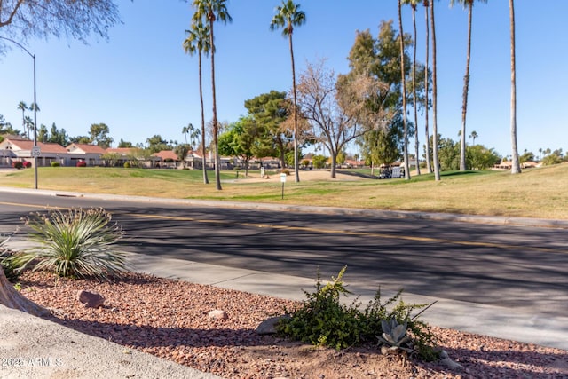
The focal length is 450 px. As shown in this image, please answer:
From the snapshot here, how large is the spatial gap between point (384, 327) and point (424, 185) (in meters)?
28.4

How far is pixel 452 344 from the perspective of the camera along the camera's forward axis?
13.9 ft

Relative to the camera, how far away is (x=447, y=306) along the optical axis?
5.82 meters

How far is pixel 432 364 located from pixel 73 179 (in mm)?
49884

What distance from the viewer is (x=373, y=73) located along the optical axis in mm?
54281

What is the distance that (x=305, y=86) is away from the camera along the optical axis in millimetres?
44906

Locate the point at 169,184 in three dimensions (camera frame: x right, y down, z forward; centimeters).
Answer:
(-1080, -50, 4216)

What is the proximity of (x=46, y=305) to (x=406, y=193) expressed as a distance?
23025 mm

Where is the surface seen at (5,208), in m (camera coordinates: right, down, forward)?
(-12.19, 0.82, 19.50)

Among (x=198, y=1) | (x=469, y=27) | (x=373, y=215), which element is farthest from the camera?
(x=469, y=27)

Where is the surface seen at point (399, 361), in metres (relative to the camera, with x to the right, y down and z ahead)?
(0.86, 1.28, 3.30)

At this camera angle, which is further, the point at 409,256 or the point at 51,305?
the point at 409,256

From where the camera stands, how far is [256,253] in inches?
380

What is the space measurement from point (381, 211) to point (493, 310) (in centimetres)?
1312

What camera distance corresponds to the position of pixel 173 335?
154 inches

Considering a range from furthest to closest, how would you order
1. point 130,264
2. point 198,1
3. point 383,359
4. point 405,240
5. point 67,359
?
point 198,1 → point 405,240 → point 130,264 → point 383,359 → point 67,359

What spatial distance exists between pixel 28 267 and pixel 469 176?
113ft

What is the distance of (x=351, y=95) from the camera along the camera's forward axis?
46.2 m

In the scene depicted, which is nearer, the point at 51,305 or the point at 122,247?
the point at 51,305

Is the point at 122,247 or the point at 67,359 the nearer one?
the point at 67,359

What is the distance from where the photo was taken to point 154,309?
16.1ft

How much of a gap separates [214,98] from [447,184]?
17738 mm

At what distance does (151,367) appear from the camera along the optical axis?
271 centimetres
